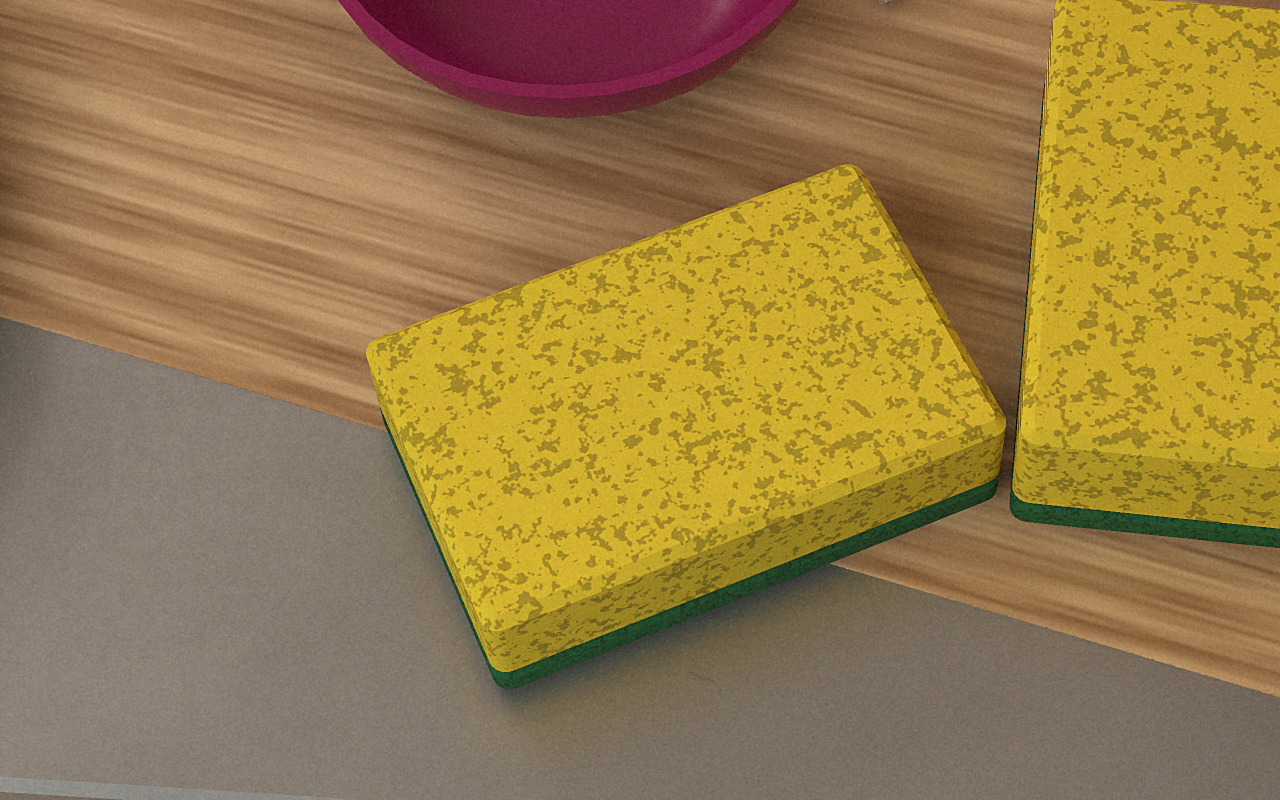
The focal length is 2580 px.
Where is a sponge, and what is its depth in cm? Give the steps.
Position in the image: (685, 422)
Edge pixels: (426, 521), (945, 314)
Size in the image = sqrt((945 - 426)^2 + (521 - 314)^2) = 559 px
Actual size ≈ 9.7 cm
Distance from the camera = focal length * actual size / size in the image = 2580 * 9.7 / 559 = 44.8 cm
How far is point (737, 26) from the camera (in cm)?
50.4
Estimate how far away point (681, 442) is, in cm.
43.9
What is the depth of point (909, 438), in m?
0.44
